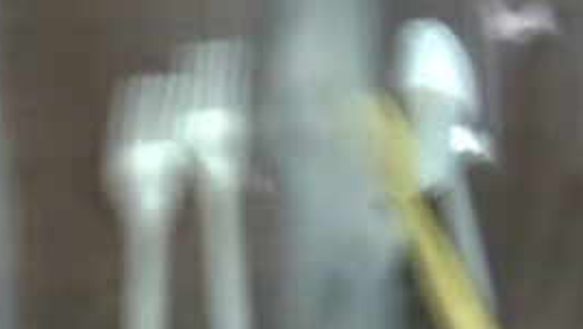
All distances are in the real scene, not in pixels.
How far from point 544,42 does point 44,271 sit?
0.284 meters

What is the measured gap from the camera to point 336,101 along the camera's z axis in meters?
0.349

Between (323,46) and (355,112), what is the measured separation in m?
0.035

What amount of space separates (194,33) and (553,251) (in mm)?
224

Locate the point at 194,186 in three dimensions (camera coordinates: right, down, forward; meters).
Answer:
(-0.045, 0.010, 0.321)

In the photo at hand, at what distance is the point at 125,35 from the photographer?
1.017ft

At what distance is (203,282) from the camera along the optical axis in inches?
12.67

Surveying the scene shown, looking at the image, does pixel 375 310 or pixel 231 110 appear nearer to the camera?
pixel 231 110

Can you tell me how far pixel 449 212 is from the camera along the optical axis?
0.374 meters

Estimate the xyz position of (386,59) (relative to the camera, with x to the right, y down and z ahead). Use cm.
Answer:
(4.5, -5.1, 36.1)

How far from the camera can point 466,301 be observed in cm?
37.7

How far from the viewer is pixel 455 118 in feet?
1.238

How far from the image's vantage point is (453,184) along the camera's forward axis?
376 millimetres

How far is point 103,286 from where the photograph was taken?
0.303 m

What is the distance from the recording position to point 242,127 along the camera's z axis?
0.331m

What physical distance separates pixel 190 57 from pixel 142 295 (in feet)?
0.360

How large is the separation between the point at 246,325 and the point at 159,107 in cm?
10.9

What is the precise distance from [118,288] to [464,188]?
18.4 centimetres

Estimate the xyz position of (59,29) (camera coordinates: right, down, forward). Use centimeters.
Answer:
(-10.1, -5.9, 29.9)
